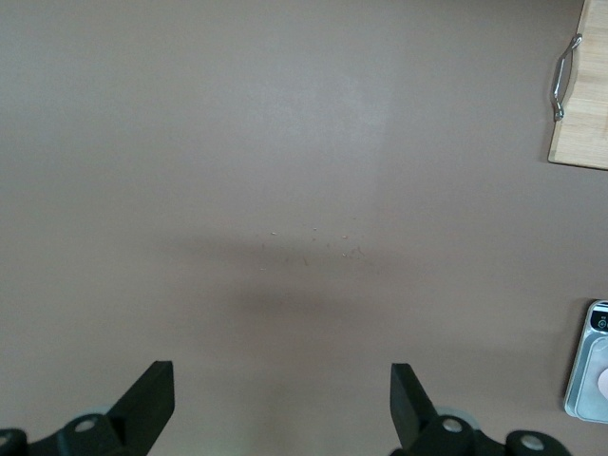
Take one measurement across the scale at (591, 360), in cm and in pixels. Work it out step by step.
Actual size ≈ 16.6 cm
Edge pixels: (585, 317), (585, 420)
Size in the image = 420 - 317 = 103 px
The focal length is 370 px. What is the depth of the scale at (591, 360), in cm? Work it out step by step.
Depth = focal length × actual size / size in the image = 370 × 16.6 / 103 = 59.6 cm
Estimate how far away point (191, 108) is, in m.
0.55
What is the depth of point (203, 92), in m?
0.54
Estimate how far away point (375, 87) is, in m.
0.54
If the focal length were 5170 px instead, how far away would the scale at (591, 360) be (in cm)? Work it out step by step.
Depth = focal length × actual size / size in the image = 5170 × 16.6 / 103 = 833.2 cm
